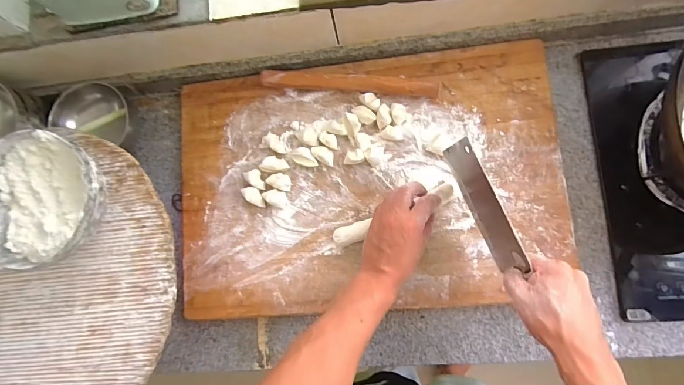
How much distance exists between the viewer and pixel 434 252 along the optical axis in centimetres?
53.8

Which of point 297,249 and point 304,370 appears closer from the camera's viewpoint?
point 304,370

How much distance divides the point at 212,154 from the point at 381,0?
1.143 ft

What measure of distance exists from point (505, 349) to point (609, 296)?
0.554ft

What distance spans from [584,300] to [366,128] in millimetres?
362

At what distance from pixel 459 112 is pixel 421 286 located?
27.1 centimetres

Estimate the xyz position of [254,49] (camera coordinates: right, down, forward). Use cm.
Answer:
(-13.9, -22.6, 57.3)

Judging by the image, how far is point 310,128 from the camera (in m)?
0.575

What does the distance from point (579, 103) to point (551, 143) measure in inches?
3.69

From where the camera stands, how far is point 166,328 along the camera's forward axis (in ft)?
1.577

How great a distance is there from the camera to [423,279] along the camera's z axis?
53.3 cm

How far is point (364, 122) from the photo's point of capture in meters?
0.567

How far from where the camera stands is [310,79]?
56.7cm

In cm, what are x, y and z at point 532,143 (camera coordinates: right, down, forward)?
(28.5, -7.3, 54.2)

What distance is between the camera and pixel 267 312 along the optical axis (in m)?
0.556

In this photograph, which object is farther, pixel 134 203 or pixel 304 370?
pixel 134 203

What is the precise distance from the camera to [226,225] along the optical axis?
0.582 m

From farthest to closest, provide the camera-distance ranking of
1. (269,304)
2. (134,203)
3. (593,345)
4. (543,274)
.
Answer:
(269,304) > (134,203) > (543,274) > (593,345)

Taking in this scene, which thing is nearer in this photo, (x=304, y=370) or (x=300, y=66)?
(x=304, y=370)

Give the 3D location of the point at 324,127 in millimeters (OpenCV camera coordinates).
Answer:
(-27, -103, 571)

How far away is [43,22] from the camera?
50.6 cm

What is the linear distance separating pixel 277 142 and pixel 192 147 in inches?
5.90

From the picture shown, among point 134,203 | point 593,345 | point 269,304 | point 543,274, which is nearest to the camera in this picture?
point 593,345
